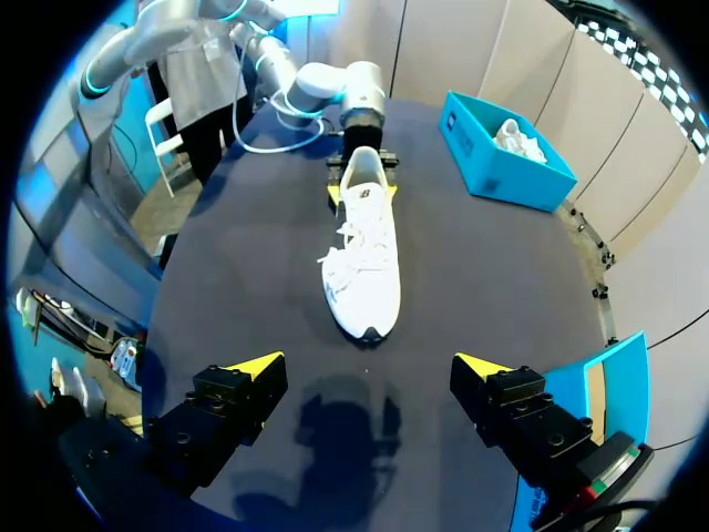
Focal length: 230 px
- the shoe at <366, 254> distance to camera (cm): 28.6
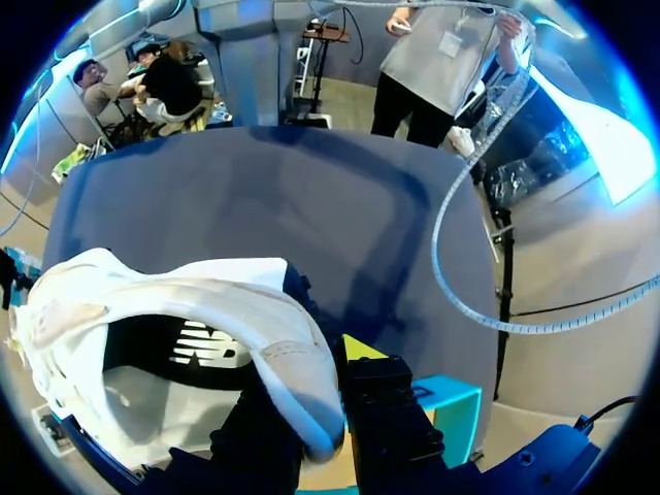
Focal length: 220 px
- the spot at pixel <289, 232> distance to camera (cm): 44.1
